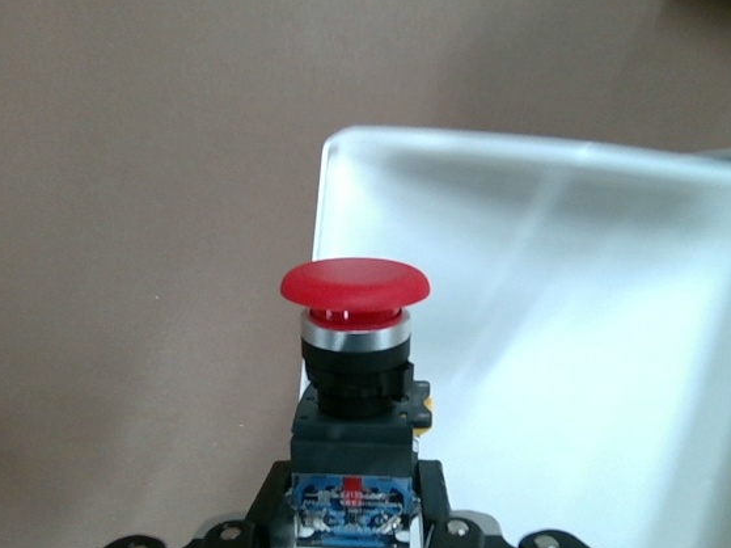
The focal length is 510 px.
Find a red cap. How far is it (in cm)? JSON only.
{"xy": [347, 294], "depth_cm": 12.7}
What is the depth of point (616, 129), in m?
0.333
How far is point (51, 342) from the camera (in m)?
0.343
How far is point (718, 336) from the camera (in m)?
0.296
